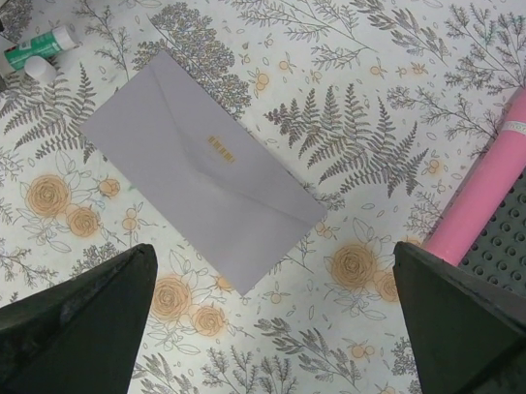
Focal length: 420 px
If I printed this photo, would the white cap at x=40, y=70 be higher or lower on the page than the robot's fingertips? higher
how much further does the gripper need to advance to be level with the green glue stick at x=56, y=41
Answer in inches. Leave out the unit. 10.8
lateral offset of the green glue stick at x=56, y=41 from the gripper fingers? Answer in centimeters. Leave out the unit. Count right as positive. -20.0
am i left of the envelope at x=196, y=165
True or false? false
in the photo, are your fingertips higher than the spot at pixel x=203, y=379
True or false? true
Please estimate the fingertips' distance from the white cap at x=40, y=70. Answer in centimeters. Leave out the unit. 33.9
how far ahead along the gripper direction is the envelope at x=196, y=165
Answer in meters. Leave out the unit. 0.194
